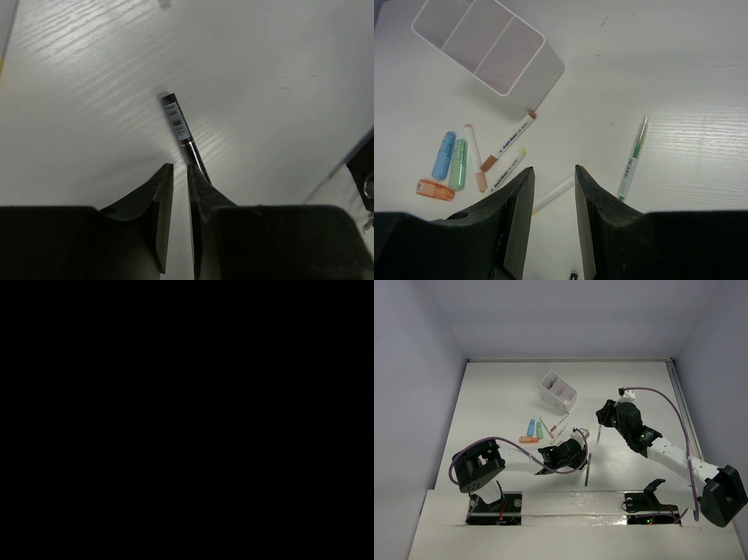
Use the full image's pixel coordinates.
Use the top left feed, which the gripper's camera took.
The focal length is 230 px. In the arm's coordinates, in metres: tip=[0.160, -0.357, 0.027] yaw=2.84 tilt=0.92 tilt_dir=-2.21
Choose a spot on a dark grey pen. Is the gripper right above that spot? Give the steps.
Dark grey pen: pixel (178, 125)
Spot straight below the gripper: (171, 165)
Offset right in the picture: about 0.003 m
Offset up in the picture: about 0.028 m
Picture right, in the arm's axes = (cos(yaw), sin(yaw)) = (cos(2.84), sin(2.84)) = (-0.955, 0.297)
Picture up, in the arm's axes = (-sin(yaw), cos(yaw)) = (-0.297, -0.955)
Move = offset right * picture right + offset up * picture up = 0.003 * (-0.955, 0.297) + 0.028 * (-0.297, -0.955) = (-0.011, -0.026) m
Target = tip + move = (0.160, -0.357) + (-0.011, -0.026) = (0.149, -0.383) m
Length of the move = sqrt((-0.011)^2 + (-0.026)^2) = 0.028 m
Lined up (within 0.02 m)? 0.028 >= 0.02, so no
